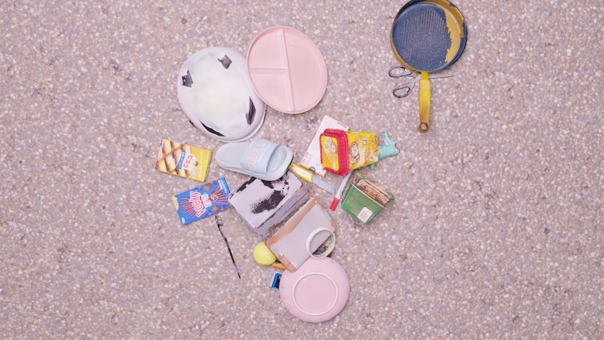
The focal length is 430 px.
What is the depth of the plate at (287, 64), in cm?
111.2
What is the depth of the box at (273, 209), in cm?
111.3
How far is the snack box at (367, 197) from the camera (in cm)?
113.1
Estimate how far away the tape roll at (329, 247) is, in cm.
113.4
